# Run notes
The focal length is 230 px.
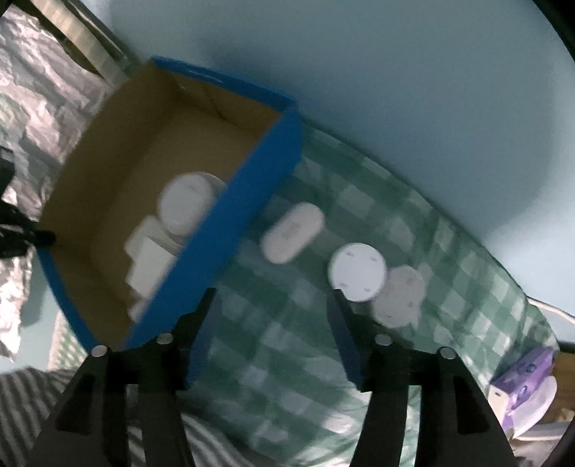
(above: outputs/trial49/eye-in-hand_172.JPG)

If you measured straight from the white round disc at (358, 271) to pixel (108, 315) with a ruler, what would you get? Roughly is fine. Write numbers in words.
Thirty centimetres
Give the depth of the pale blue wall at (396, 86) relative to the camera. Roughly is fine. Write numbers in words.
Fifteen centimetres
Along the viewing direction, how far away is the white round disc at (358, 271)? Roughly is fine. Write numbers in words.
Twenty-two centimetres
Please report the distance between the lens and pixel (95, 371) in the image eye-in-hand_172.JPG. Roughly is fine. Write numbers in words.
Five centimetres
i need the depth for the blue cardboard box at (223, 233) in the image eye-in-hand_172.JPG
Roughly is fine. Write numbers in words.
Twenty centimetres
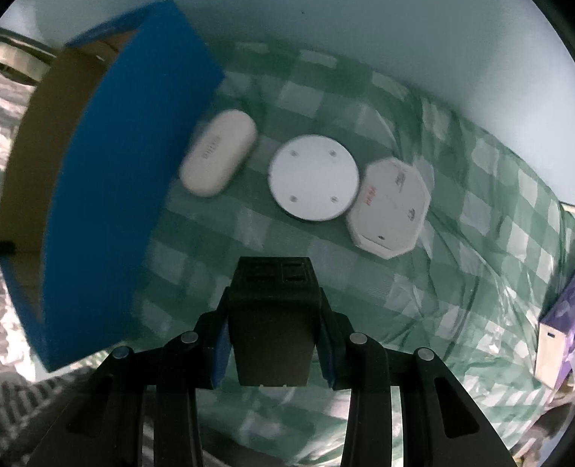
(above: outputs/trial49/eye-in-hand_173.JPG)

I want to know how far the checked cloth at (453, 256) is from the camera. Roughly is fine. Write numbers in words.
Fifteen centimetres
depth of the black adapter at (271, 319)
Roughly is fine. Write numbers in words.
Nine centimetres
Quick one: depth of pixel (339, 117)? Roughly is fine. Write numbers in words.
Seventeen centimetres
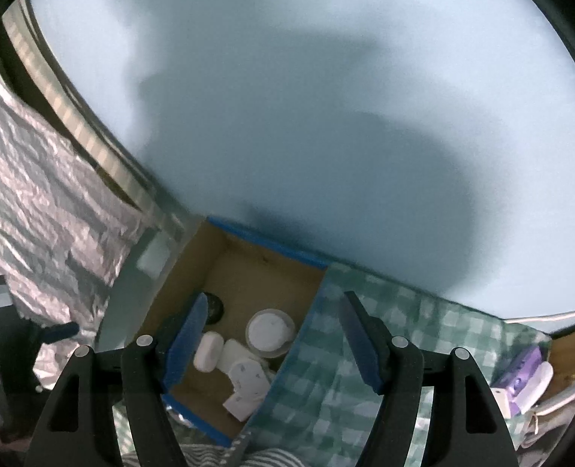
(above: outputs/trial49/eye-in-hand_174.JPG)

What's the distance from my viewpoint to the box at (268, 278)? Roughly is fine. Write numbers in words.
Forty-four centimetres
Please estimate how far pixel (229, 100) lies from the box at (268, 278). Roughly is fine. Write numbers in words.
Thirty-two centimetres
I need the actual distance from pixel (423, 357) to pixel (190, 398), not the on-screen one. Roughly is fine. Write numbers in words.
Forty centimetres
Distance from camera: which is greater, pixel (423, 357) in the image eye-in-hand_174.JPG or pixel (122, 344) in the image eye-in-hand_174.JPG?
Pixel (122, 344) in the image eye-in-hand_174.JPG
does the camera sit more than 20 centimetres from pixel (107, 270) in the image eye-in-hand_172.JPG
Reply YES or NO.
YES
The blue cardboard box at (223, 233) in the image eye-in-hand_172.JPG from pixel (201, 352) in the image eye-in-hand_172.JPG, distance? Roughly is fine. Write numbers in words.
Thirteen centimetres
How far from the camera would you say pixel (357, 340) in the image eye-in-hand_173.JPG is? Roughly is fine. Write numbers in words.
Eight centimetres
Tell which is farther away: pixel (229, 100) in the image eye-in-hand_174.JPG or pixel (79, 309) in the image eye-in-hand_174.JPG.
Pixel (79, 309) in the image eye-in-hand_174.JPG
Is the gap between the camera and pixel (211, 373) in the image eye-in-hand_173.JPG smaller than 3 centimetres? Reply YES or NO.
NO
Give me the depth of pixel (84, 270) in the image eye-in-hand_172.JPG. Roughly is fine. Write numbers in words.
Twenty-four centimetres
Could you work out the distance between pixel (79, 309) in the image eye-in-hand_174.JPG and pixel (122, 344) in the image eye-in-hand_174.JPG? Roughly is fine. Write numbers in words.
Thirty-eight centimetres
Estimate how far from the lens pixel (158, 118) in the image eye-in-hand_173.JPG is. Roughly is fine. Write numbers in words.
Fourteen centimetres
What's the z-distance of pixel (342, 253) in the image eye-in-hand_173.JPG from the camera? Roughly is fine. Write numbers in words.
Seventeen centimetres
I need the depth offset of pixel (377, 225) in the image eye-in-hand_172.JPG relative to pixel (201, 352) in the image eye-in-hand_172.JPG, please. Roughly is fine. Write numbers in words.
Seventeen centimetres
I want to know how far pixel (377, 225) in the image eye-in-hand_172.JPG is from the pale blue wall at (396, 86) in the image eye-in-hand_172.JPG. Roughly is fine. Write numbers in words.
Fifteen centimetres
